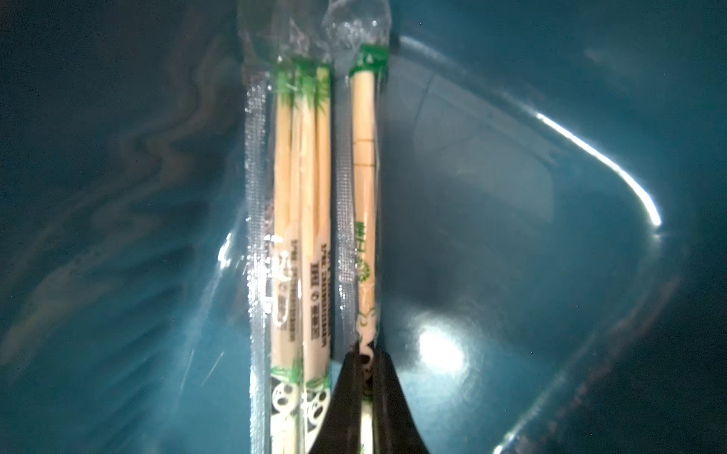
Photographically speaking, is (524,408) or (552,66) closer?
(552,66)

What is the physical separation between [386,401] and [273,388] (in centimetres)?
5.1

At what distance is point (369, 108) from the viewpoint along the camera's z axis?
2.81 inches

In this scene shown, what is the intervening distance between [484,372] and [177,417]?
5.19 inches

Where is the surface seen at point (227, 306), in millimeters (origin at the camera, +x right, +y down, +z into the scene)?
(-52, 30, 97)

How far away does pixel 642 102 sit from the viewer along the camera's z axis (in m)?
0.067

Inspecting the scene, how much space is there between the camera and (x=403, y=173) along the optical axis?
0.268ft

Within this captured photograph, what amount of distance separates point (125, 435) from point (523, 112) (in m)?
0.183

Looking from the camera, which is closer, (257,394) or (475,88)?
(475,88)

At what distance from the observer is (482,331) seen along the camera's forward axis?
0.093m

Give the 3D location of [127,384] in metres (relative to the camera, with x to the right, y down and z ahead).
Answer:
(-0.084, 0.053, 0.090)

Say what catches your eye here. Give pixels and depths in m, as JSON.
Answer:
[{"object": "panda-printed pairs", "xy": [303, 235], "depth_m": 0.082}, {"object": "storage box", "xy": [511, 235], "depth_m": 0.084}]

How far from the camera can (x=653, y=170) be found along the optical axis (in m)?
0.073

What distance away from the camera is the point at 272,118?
76 mm

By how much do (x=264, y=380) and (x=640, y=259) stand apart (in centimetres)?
13.8

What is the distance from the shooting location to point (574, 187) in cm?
7.8

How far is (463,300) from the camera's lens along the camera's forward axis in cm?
9.0

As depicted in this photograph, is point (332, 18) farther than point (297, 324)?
No
